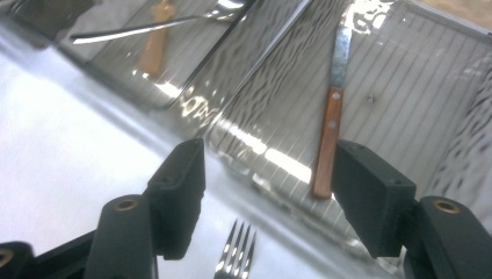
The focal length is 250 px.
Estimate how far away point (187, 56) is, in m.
0.26
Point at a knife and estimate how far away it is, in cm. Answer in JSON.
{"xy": [332, 116], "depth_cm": 21.8}
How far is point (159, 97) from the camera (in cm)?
24.2
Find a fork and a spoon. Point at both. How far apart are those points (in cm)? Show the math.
Fork: at (232, 267), depth ≈ 19.4 cm
Spoon: at (86, 37), depth ≈ 24.3 cm
Difference in the image plane ≈ 24.4 cm
Depth difference = 24.3 - 19.4 = 4.9 cm
Straight-line distance = √(difference in the image plane² + depth difference²) = √(24.4² + 4.9²) = 24.9 cm
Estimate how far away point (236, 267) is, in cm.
19.4
